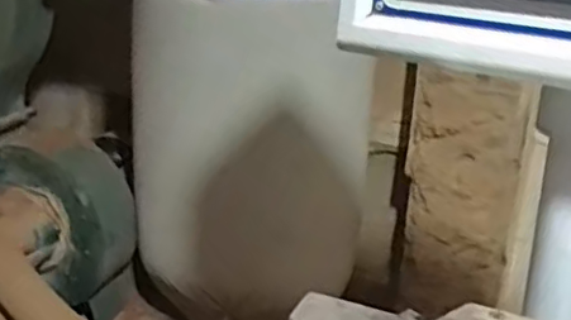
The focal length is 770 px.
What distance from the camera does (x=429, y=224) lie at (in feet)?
6.994

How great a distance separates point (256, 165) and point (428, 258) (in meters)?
0.622

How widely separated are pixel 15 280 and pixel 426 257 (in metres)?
1.092

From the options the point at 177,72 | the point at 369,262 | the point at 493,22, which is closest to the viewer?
the point at 493,22

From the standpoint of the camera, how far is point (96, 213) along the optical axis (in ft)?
6.338

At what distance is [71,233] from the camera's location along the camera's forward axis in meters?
1.965

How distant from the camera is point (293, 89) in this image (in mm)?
1757

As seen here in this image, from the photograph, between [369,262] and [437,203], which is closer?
[437,203]

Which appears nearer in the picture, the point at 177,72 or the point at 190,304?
the point at 177,72

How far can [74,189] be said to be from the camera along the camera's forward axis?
6.207 feet

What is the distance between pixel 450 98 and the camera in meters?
2.025

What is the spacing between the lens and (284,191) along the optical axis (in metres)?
1.845

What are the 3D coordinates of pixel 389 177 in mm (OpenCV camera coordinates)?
(323, 55, 2398)

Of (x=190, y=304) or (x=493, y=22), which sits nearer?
(x=493, y=22)

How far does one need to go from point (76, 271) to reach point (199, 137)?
1.727 feet

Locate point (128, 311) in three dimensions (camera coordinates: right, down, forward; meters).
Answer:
(-0.445, 0.430, 2.151)

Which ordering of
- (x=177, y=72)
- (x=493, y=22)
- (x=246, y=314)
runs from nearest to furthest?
(x=493, y=22) → (x=177, y=72) → (x=246, y=314)

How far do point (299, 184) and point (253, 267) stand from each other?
0.253 meters

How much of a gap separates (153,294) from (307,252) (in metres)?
0.483

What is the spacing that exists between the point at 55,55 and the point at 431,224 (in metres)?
1.389

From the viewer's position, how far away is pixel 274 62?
5.712ft

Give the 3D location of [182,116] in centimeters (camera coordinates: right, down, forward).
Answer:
(-24.7, -10.4, 183.6)

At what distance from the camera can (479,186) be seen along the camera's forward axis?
6.731 feet
